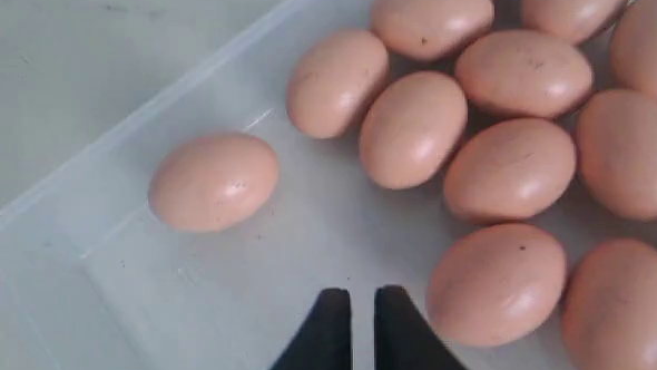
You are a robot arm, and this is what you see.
- What's the spacing between the jaw tips and the egg at <497, 284>? Roughly is fine.
- 9 centimeters.
